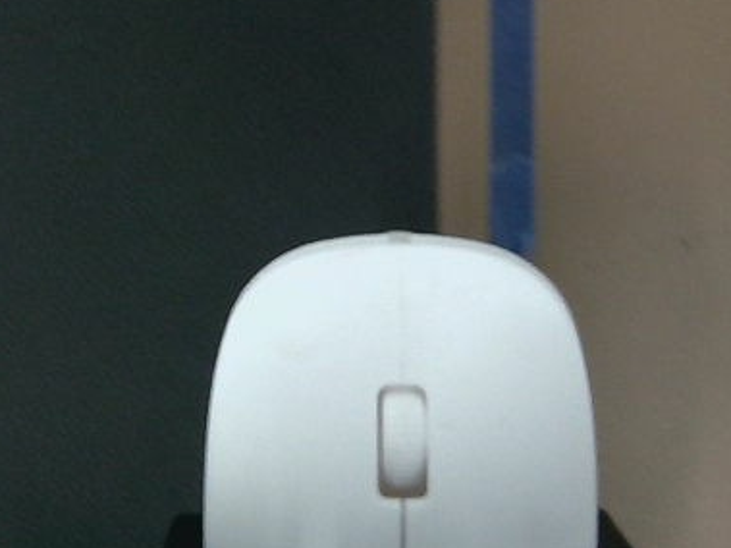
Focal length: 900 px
Input: Checking: how far is the mouse at <400, 467> from my camera right now?
Output: roughly 0.129 m
Input: Checking: how far is pixel <463, 431> from my camera right now?
Output: roughly 0.130 m
Input: Checking: how far is the mat at <51, 116> from my camera right now?
Output: roughly 0.187 m
